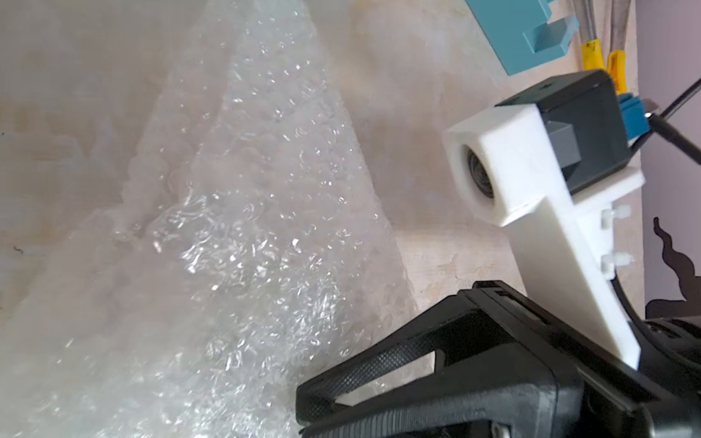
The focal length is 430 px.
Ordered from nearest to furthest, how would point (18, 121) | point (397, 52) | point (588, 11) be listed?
1. point (18, 121)
2. point (397, 52)
3. point (588, 11)

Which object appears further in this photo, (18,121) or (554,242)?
(18,121)

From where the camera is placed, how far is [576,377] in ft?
0.433

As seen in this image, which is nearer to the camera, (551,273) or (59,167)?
(551,273)

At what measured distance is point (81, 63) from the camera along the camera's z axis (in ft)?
0.664

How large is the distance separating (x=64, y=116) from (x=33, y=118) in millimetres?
12

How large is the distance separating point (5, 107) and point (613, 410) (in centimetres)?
25.7

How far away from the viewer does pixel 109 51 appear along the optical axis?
0.211m

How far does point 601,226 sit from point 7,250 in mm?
236

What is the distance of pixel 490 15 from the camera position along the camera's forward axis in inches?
15.87

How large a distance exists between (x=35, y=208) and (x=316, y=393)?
0.148 metres

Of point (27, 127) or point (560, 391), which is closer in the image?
point (560, 391)

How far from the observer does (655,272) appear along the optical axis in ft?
2.258

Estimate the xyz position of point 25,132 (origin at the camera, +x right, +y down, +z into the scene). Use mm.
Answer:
(-147, -37, 186)

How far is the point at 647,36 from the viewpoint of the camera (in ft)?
2.400

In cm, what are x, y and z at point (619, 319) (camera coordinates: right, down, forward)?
(8.7, 3.1, 14.4)

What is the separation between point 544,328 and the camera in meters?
0.160

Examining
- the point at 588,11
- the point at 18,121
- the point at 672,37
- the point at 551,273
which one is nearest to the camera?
the point at 551,273

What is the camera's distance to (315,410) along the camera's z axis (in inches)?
6.43

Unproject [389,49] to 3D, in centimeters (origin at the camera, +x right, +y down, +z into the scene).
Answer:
(2.9, -12.2, 33.7)

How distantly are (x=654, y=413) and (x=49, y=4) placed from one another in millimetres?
278

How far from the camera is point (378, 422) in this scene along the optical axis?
13.6 centimetres
